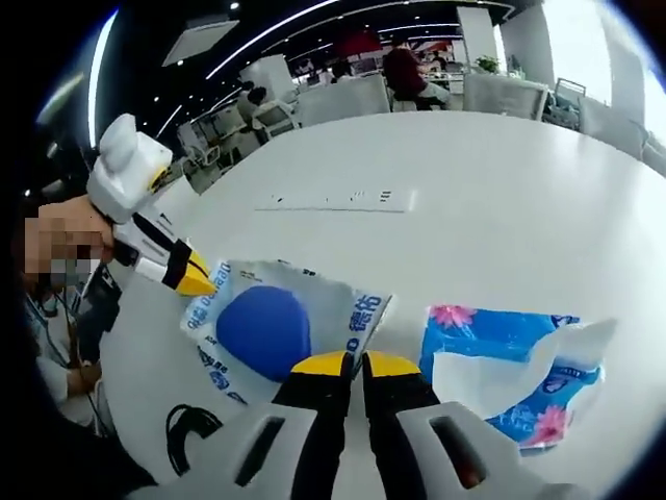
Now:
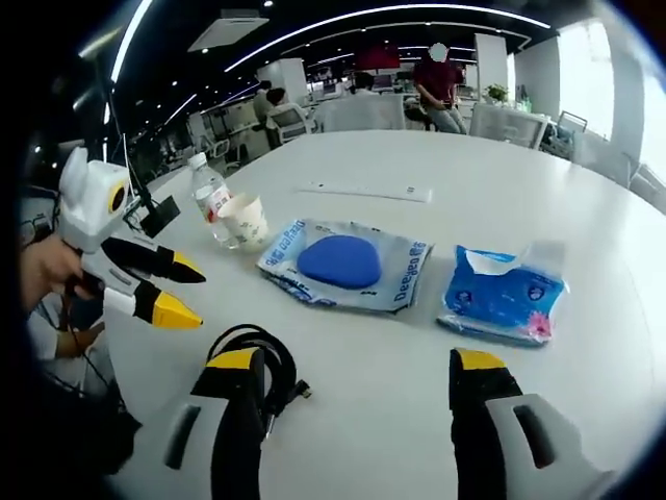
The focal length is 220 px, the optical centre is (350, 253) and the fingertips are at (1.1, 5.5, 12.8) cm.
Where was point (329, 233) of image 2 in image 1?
[254, 282]
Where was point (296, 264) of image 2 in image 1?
[215, 330]
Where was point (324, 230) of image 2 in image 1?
[248, 277]
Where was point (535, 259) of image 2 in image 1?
[565, 350]
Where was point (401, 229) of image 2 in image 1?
[361, 264]
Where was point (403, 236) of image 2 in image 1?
[347, 285]
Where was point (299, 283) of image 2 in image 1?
[215, 361]
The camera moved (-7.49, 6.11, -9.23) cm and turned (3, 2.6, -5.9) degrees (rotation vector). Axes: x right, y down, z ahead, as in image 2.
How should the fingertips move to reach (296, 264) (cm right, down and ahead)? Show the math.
Match in image 1: (215, 330)
Lens distortion: too large to triangulate
Depth ≈ 29.2 cm
Right of the camera ≈ -7.4 cm
Down from the camera ≈ 1.4 cm
Offset = (right, down, depth) - fingertips = (-7.4, 1.4, 29.2) - (1.1, 5.5, 12.8) = (-8.5, -4.1, 16.4) cm
Would the fingertips close on that exact spot? no
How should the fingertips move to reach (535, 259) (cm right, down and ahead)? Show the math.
Match in image 1: (565, 350)
Lens distortion: too large to triangulate
Depth ≈ 16.0 cm
Right of the camera ≈ 18.2 cm
Down from the camera ≈ 0.6 cm
Offset = (right, down, depth) - fingertips = (18.2, 0.6, 16.0) - (1.1, 5.5, 12.8) = (17.1, -4.9, 3.2) cm
Would the fingertips close on that exact spot? no
